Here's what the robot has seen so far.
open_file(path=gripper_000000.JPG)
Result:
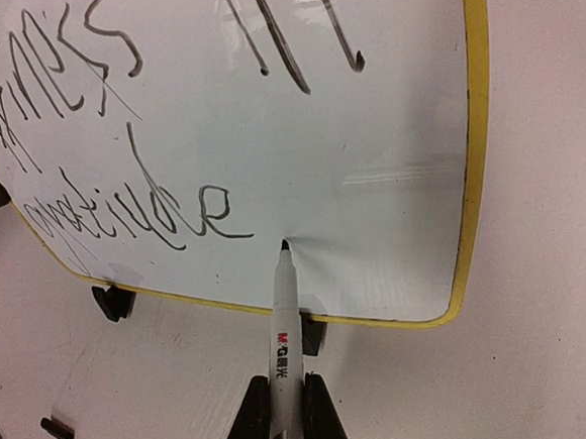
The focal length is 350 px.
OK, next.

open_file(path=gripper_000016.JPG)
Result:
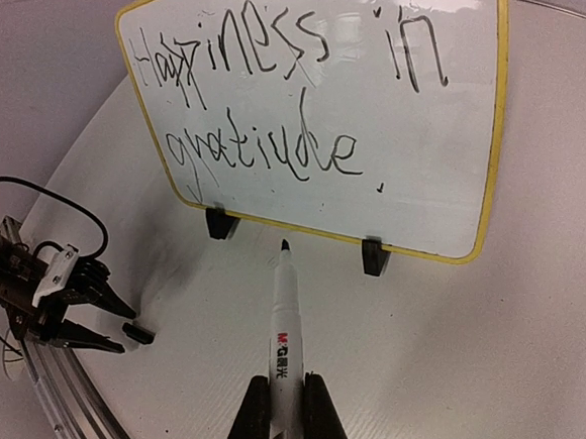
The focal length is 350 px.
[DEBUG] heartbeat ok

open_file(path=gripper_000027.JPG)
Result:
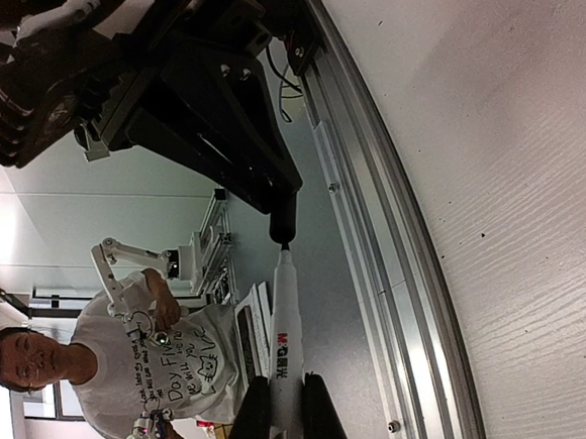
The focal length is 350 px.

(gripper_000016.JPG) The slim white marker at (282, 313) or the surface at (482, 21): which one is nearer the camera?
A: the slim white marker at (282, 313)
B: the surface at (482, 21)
A
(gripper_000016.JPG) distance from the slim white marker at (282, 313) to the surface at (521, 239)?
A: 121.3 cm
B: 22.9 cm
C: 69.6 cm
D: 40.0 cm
B
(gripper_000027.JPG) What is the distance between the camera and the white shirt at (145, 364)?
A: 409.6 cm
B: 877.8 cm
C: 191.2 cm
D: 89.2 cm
D
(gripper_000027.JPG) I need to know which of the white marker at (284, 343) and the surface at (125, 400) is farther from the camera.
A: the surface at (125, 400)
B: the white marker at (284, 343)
A
